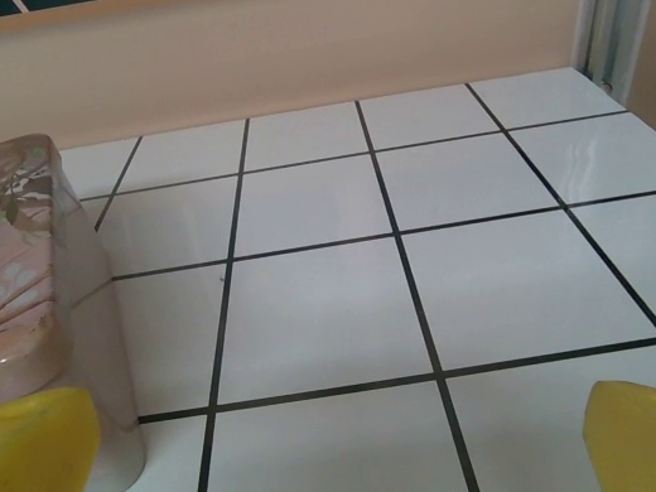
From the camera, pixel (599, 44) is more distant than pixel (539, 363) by 23 cm.
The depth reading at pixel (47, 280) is 16 cm.
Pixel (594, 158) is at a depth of 32 cm.
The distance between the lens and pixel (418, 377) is 22 cm.
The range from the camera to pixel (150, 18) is 42 cm.
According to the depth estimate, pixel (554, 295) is 24 cm from the camera.
